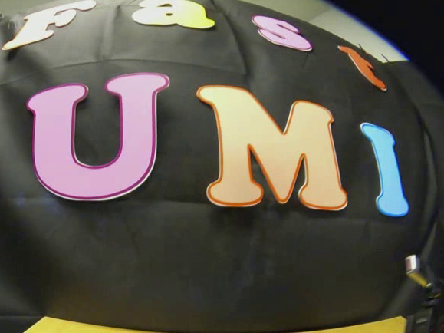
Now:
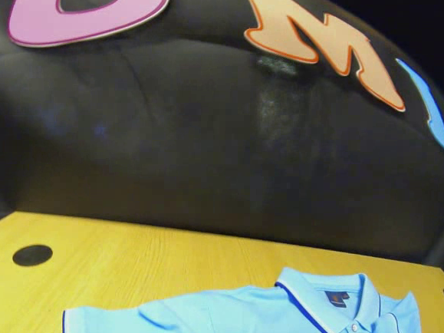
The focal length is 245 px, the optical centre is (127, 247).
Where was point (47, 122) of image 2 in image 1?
[72, 261]
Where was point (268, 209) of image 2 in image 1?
[223, 314]
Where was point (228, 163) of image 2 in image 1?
[193, 289]
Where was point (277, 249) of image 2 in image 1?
out of view
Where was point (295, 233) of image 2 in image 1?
[247, 326]
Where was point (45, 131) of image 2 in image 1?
[71, 267]
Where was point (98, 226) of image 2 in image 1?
[109, 331]
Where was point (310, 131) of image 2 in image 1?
[252, 257]
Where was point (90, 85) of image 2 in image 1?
[101, 238]
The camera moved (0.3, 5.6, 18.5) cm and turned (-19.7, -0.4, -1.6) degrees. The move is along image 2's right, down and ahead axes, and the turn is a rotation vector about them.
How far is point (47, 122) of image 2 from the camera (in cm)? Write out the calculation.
In image 1: (72, 261)
Lens distortion: too large to triangulate
Depth by eye ≈ 28.0 cm
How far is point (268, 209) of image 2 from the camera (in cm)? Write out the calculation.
In image 1: (223, 314)
Lens distortion: too large to triangulate
Depth by eye ≈ 29.4 cm
